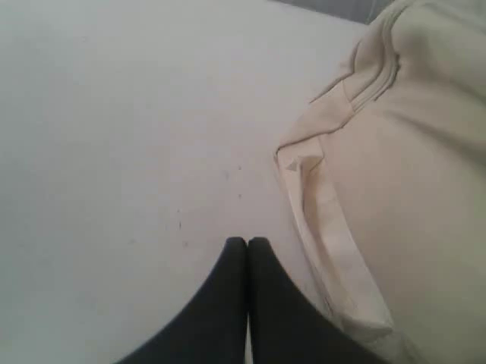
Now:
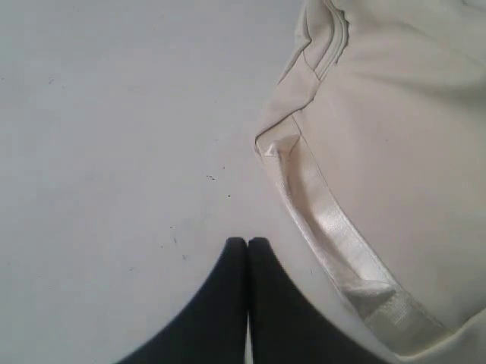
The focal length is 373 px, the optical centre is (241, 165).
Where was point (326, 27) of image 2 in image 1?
[375, 65]
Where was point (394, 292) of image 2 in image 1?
[390, 331]
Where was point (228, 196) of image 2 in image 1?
[240, 197]
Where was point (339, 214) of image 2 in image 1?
[350, 243]
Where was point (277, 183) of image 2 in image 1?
[292, 198]
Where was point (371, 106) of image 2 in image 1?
[405, 149]
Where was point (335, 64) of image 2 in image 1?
[374, 101]
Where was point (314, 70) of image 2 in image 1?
[350, 100]
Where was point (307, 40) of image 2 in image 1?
[349, 71]
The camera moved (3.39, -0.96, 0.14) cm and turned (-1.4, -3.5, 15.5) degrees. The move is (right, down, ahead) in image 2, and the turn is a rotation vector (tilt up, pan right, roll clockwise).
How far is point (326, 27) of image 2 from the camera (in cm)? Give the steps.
In image 1: (375, 65)
Lens distortion: small
Without the rotation = (375, 65) rotated by (1.4, 3.5, -15.5) degrees = (368, 17)
Shift in x = 368 - 326 = 42 px
Pixels from centre = 368 - 241 = 127 px
Depth = (focal length * move right - pixels from centre * move ahead) / shift = (373 * 3.39 - 127 * 0.14) / 42 = (1264.47 - 17.78) / 42 = 1246.69 / 42 = 29.7 cm
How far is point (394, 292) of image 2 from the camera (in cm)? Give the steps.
In image 1: (390, 331)
Lens distortion: small
Without the rotation = (390, 331) rotated by (1.4, 3.5, -15.5) degrees = (454, 275)
Shift in x = 454 - 394 = 60 px
Pixels from centre = 454 - 241 = 213 px
Depth = (focal length * move right - pixels from centre * move ahead) / shift = (373 * 3.39 - 213 * 0.14) / 60 = (1264.47 - 29.82) / 60 = 1234.65 / 60 = 20.6 cm
